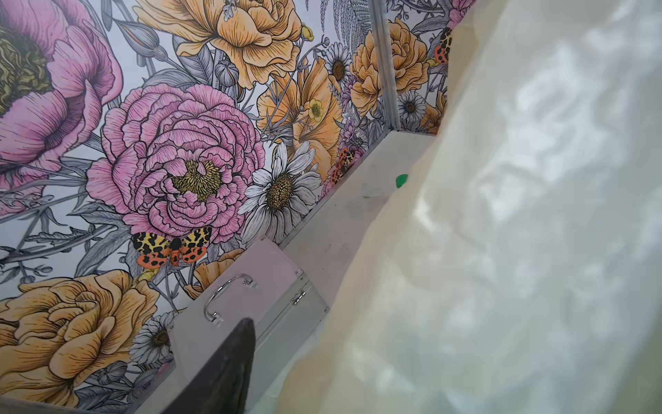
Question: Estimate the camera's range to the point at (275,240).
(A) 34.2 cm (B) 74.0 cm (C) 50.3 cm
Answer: (B) 74.0 cm

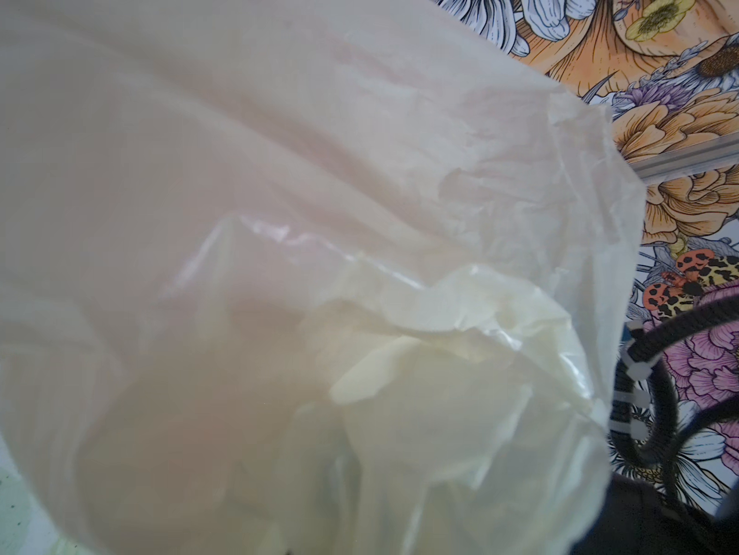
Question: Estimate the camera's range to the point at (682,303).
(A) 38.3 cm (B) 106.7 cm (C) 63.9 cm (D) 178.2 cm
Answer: (C) 63.9 cm

